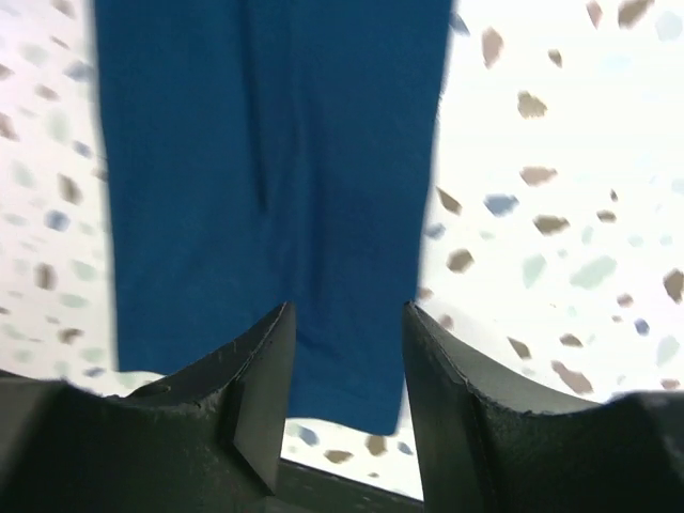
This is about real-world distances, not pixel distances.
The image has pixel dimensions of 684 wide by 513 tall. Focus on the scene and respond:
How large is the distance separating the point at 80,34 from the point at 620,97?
1.084ft

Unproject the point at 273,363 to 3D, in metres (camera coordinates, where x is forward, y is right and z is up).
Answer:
(0.106, -0.020, -0.025)

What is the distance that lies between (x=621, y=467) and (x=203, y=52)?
28.8 centimetres

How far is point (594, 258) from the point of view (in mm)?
252

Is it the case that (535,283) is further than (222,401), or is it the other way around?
(535,283)

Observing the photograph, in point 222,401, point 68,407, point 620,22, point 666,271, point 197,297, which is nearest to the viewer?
point 68,407

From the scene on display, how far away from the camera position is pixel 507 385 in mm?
77

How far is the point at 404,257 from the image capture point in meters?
0.263

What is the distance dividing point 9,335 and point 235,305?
19.8 centimetres

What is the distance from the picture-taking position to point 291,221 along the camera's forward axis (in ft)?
0.877

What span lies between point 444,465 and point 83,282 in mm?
313

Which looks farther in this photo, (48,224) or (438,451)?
(48,224)

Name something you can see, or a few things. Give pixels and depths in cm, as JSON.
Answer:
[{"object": "shirt", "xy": [267, 160], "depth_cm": 26.2}]

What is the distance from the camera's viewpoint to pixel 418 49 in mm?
236

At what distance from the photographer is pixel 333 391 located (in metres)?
0.286

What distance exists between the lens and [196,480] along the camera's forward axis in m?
0.061

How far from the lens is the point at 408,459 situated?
29.9 centimetres

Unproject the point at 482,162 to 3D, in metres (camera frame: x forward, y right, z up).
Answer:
(0.249, 0.078, 0.060)
